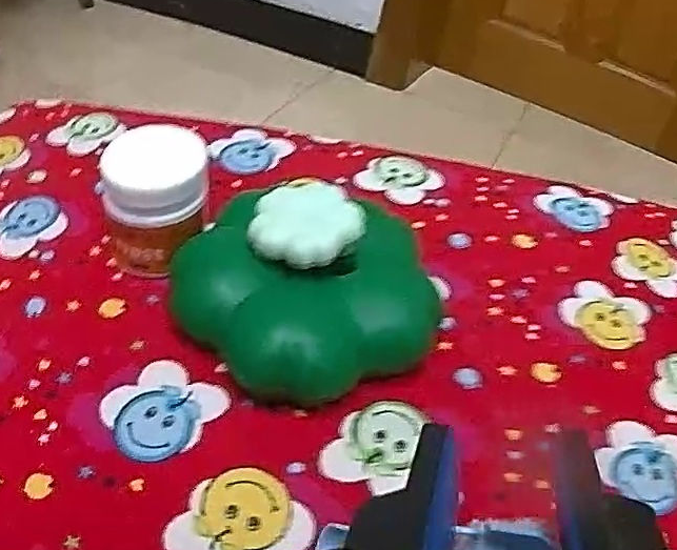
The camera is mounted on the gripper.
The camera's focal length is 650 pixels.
Query: what depth is the spot at (646, 56) at
Result: The camera is 145.2 cm from the spot at (646, 56).
Query: quick q: the spot at (191, 265) farther from cam than the spot at (187, 490)?
Result: Yes
Query: Work out how far the white-lidded jar located at (153, 204) is from the camera's viewpoint.
Result: Close to 21.9 cm.
Query: What's the depth of the green flower-shaped box located at (305, 304) in this frame?
Result: 20.5 cm.
Query: is the spot at (203, 392) more distant from the lens than the spot at (112, 38)
Result: No
